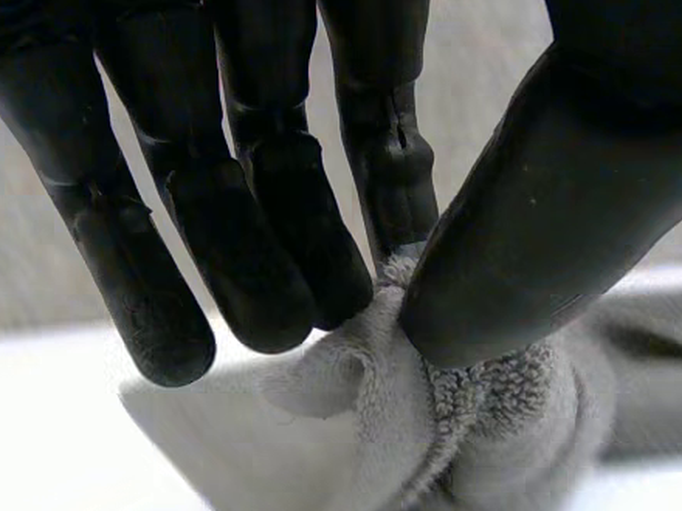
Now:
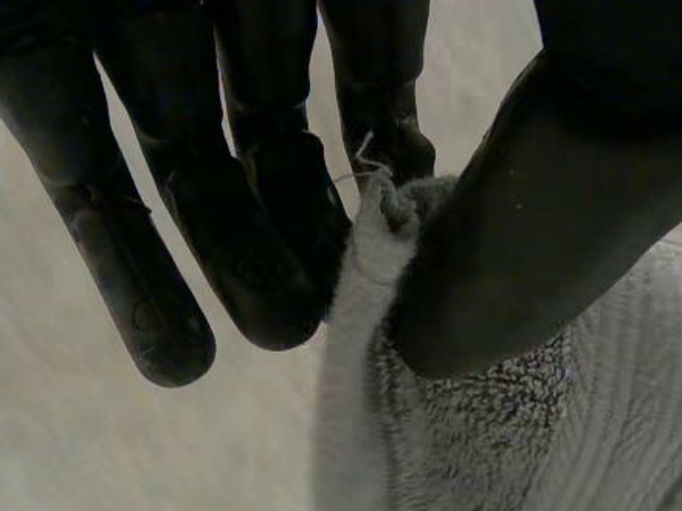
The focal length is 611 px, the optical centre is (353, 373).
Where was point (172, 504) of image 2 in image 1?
[61, 249]
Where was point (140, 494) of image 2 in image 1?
[25, 225]
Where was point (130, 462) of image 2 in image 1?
[22, 184]
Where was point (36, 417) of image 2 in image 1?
out of view
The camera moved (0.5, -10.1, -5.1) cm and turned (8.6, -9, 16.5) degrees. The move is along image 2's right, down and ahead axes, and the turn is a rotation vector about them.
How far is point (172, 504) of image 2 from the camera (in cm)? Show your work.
Same point in image 1: (61, 249)
Lens distortion: small
Corrected for the turn = (61, 249) rotated by (-8.6, 9, -16.5) degrees = (164, 414)
Parallax in y = 414 - 504 = -90 px
Pixels from centre = 414 - 373 = 41 px
Depth = (focal length * move down - pixels from centre * move ahead) / parallax = (611 * (-10.1) - 41 * (-5.1)) / (-90) = (-6171.1 - (-209.1)) / (-90) = -5962 / (-90) = 66.2 cm
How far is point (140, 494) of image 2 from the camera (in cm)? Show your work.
Same point in image 1: (25, 225)
Lens distortion: small
Corrected for the turn = (25, 225) rotated by (-8.6, 9, -16.5) degrees = (129, 402)
Parallax in y = 402 - 494 = -92 px
Pixels from centre = 402 - 373 = 29 px
Depth = (focal length * move down - pixels from centre * move ahead) / parallax = (611 * (-10.1) - 29 * (-5.1)) / (-92) = (-6171.1 - (-147.9)) / (-92) = -6023.2 / (-92) = 65.5 cm
